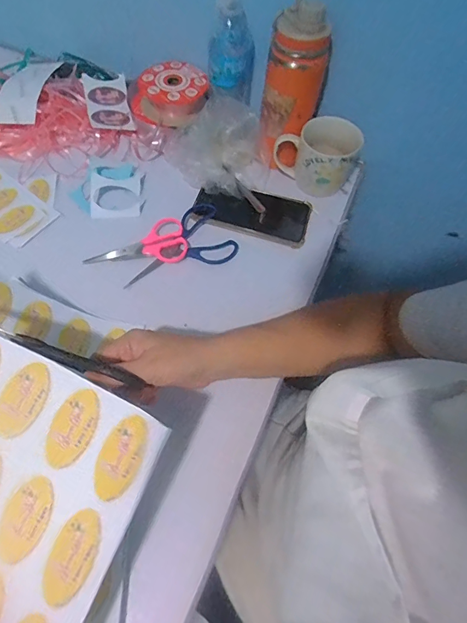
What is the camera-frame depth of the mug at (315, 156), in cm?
58.2
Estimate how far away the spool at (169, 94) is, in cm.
64.4
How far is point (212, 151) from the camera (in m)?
0.53
